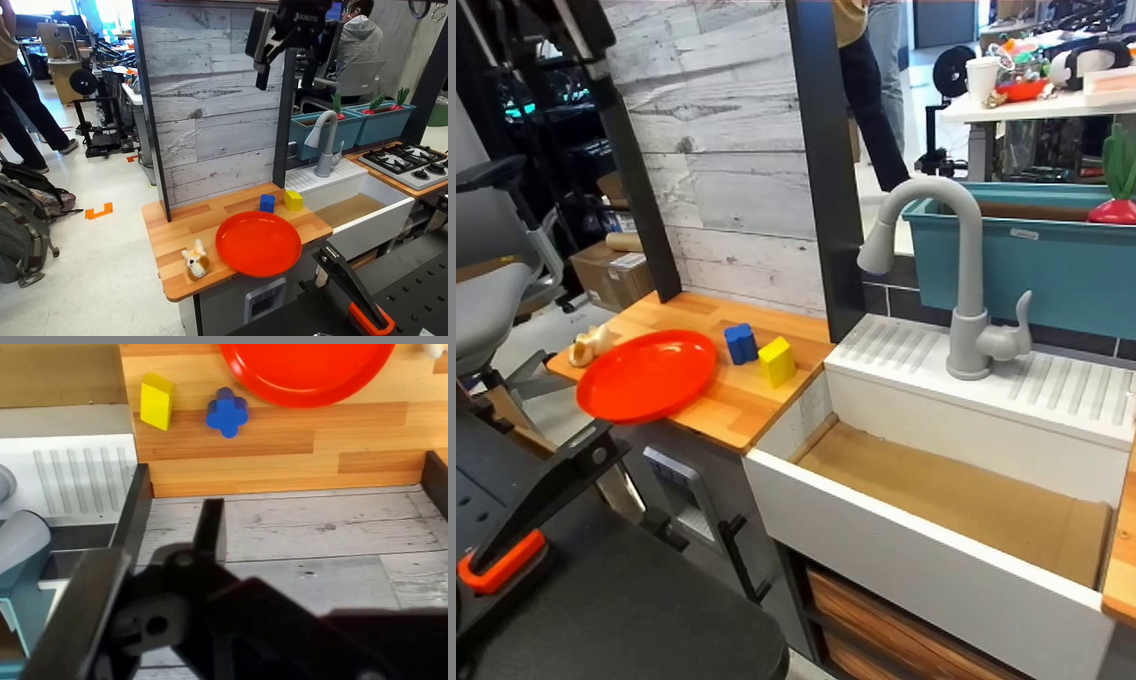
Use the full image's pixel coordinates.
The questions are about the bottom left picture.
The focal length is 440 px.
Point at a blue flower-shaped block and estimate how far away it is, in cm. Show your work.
Pixel: (227, 414)
Opposite edges: (216, 429), (238, 397)
Span in pixels = sqrt((238 - 216)^2 + (429 - 397)^2) = 39 px
Physical span: about 4.0 cm
Depth = focal length * physical span / span in pixels = 440 * 4.0 / 39 = 45.1 cm
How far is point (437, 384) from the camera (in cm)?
48.1
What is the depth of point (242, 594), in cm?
9.2
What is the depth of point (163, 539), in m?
0.46
